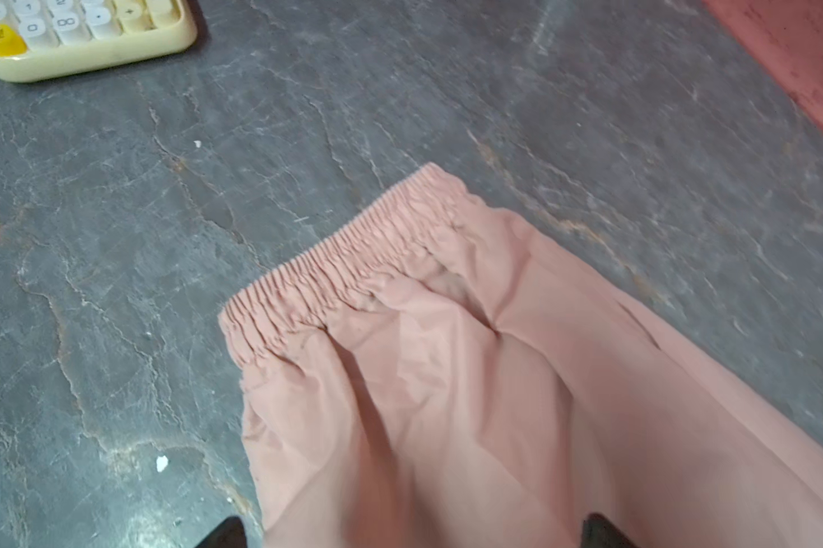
Question: Which way must you shift to be aligned with the gathered waistband @ (288,301): left or right?
Answer: Left

Question: up or down in the cam view to aim at the gathered waistband @ (288,301)
Answer: Up

Question: how far do the fingers have to go forward to get to the gathered waistband @ (288,301)
Measure in centimeters.
Answer: 10.1cm

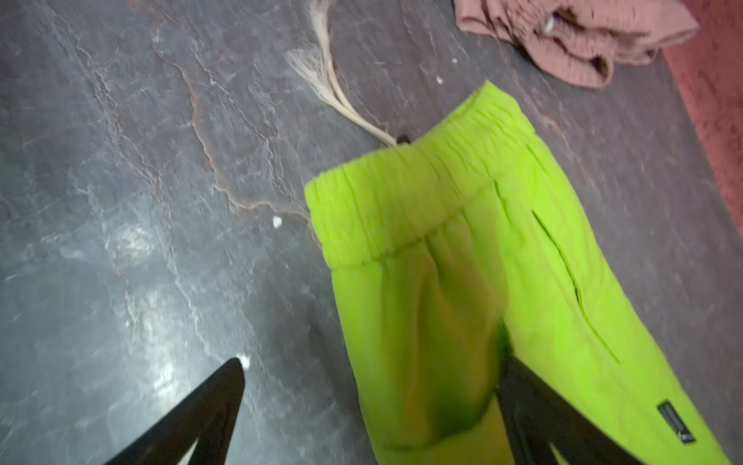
Question: Which way must you shift to be aligned with the small black label @ (666,409): left or right?
Answer: Right

Question: up or down in the cam view to aim at the waistband @ (388,196)
Answer: Up

Question: how far do the fingers have to go forward to get to the lime green shorts @ (504,231)
Measure in centimeters.
Answer: 9.6cm

